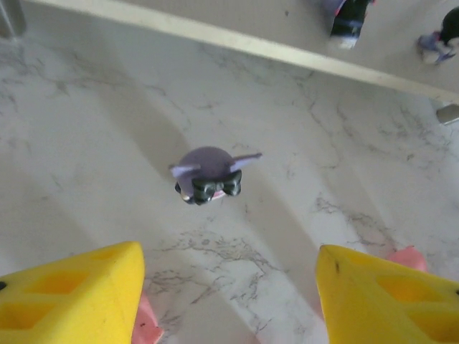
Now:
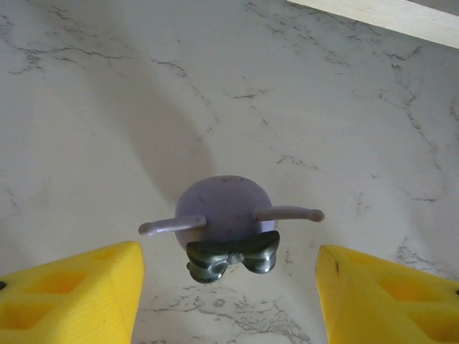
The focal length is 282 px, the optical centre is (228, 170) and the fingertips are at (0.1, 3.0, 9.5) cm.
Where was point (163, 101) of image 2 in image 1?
[152, 111]
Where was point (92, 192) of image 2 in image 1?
[111, 173]
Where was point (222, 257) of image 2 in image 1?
[211, 184]
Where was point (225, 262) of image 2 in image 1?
[213, 188]
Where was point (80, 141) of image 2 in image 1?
[99, 139]
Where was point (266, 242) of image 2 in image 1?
[234, 175]
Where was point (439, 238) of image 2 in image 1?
[341, 191]
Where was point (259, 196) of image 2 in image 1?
[227, 155]
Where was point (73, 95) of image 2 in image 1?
[91, 110]
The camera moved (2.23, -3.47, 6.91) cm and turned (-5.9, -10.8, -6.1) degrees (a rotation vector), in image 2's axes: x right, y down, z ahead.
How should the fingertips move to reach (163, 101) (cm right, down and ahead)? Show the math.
Match in image 1: (152, 111)
Lens distortion: small
With the camera's turn undone = (152, 111) rotated by (5.9, 10.8, 6.1) degrees = (214, 77)
Disparity in x = 214 - 163 = 51 px
Pixels from centre = 214 - 228 = -14 px
Depth = (focal length * move right - pixels from centre * move ahead) / disparity = (282 * 2.23 - (-14) * 6.91) / 51 = (628.86 - (-96.74)) / 51 = 725.6 / 51 = 14.2 cm
Right of the camera = (x - centre x) * depth / focal length = (163 - 228) * 14.2 / 282 = -3.3 cm
Down from the camera = (y - centre y) * depth / focal length = (101 - 170) * 14.2 / 282 = -3.5 cm
From the fingertips = (right, down, depth) - fingertips = (-3.3, -3.5, 14.2) - (0.1, 3.0, 9.5) = (-3.4, -6.5, 4.7) cm
Would closing now pinch that exact spot? no
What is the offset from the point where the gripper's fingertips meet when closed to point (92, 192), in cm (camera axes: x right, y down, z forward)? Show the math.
Match in image 1: (111, 173)
Lens distortion: small
With the camera's turn undone = (111, 173) rotated by (5.9, 10.8, 6.1) degrees = (171, 135)
Disparity in x = 171 - 92 = 79 px
Pixels from centre = 171 - 228 = -57 px
Depth = (focal length * move right - pixels from centre * move ahead) / disparity = (282 * 2.23 - (-57) * 6.91) / 79 = (628.86 - (-393.87)) / 79 = 1022.73 / 79 = 12.9 cm
Right of the camera = (x - centre x) * depth / focal length = (92 - 228) * 12.9 / 282 = -6.2 cm
Down from the camera = (y - centre y) * depth / focal length = (192 - 170) * 12.9 / 282 = 1.0 cm
From the fingertips = (right, down, depth) - fingertips = (-6.2, 1.0, 12.9) - (0.1, 3.0, 9.5) = (-6.3, -2.0, 3.4) cm
Would closing now pinch that exact spot? no
